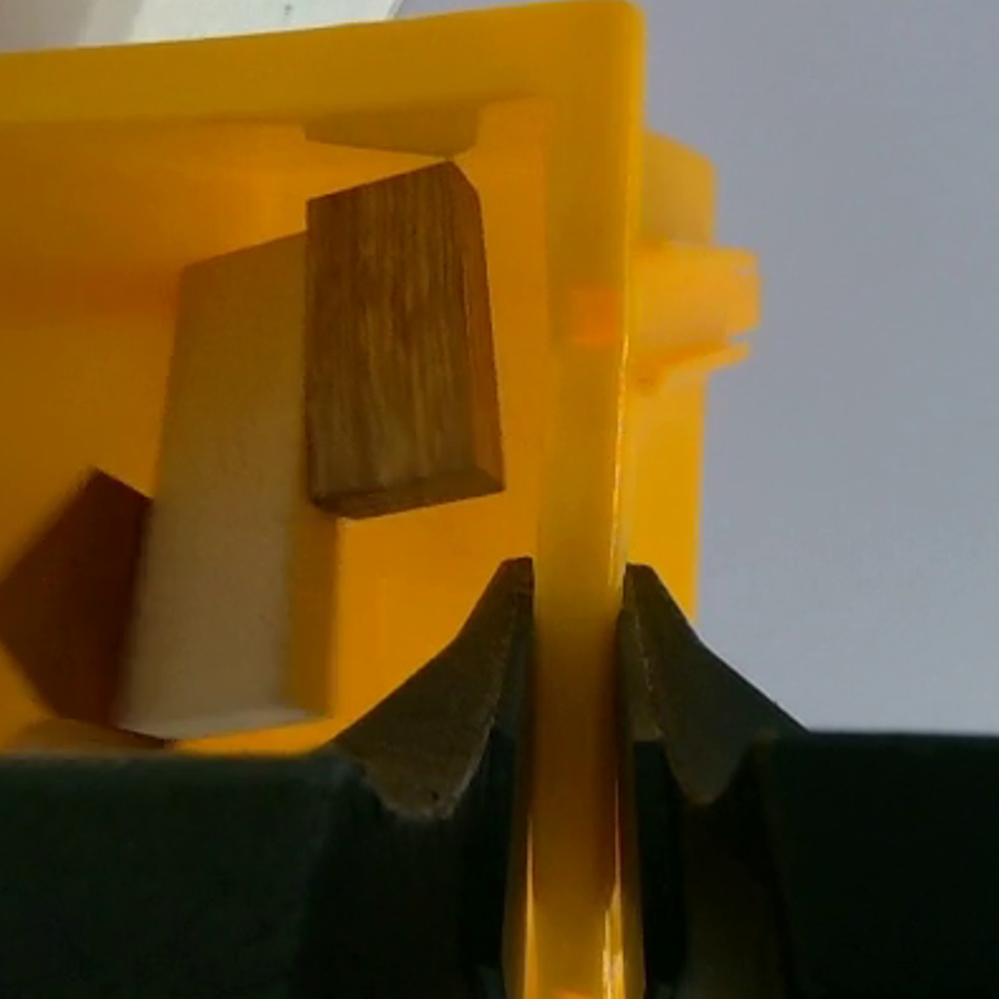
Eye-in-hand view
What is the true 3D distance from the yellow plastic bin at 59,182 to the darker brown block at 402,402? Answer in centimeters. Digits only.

7.0

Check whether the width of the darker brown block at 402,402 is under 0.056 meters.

Yes

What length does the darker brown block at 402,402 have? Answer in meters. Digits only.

0.050

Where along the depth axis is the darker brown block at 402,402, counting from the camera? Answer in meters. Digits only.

0.150

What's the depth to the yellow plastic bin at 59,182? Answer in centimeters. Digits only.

16.1

